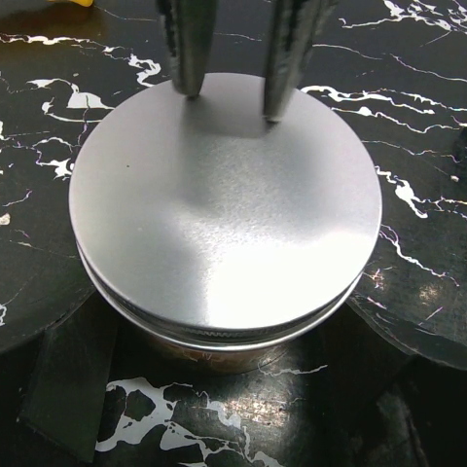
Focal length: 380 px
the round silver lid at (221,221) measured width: 3.1 inches
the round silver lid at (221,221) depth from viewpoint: 3.7 inches
